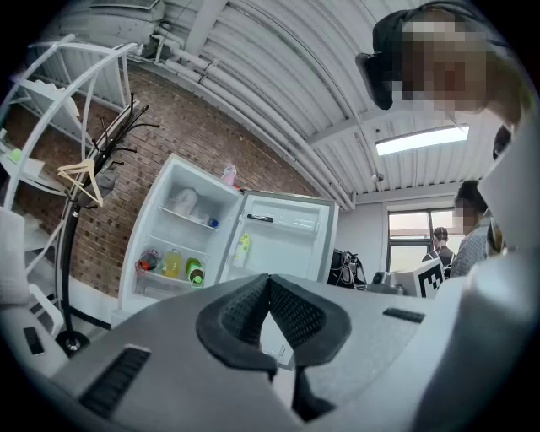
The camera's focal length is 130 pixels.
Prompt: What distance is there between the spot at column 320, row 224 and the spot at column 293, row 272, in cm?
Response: 25.3

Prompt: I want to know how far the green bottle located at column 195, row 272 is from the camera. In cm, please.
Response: 71.0

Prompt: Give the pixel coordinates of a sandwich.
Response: no sandwich in this image

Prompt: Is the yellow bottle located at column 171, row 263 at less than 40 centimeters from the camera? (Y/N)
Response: N

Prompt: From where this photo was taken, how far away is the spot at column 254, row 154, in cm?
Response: 163.4

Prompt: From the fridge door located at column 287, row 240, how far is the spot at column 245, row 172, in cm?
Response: 122.6

